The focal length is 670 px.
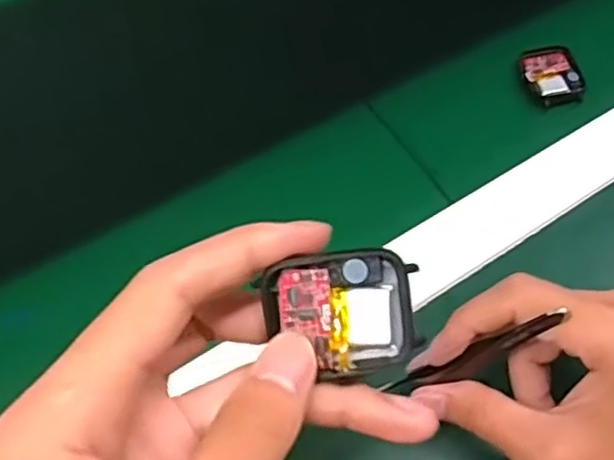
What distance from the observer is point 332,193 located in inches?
16.44

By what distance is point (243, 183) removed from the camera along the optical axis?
1.434 feet

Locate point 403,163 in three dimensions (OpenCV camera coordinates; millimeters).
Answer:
(60, -40, 404)

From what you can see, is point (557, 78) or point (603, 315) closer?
point (603, 315)

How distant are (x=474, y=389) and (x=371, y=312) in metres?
0.09

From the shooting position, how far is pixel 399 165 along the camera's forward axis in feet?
1.33

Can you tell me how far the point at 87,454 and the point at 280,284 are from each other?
6.8 cm

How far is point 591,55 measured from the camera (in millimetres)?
654

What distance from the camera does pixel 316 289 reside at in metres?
0.20

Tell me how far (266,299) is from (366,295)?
0.03 metres

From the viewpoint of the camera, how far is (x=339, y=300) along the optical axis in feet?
0.67

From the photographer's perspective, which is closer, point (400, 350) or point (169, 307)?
point (169, 307)

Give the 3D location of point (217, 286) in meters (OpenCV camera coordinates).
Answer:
(-0.023, 0.016, 0.192)

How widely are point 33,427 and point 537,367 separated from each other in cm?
19.6

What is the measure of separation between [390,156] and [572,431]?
21.3 centimetres

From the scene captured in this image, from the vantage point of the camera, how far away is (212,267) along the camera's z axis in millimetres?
191

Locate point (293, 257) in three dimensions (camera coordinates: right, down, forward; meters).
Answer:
(-0.003, 0.008, 0.201)

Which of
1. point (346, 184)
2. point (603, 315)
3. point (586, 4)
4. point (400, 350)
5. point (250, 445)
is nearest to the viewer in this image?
point (250, 445)

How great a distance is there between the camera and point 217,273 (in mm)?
192

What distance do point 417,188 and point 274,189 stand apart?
3.60 inches

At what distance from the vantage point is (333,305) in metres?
0.20

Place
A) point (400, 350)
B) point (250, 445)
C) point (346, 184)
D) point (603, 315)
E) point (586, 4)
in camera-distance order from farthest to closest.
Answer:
point (586, 4) → point (346, 184) → point (603, 315) → point (400, 350) → point (250, 445)

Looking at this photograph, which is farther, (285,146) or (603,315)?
(285,146)
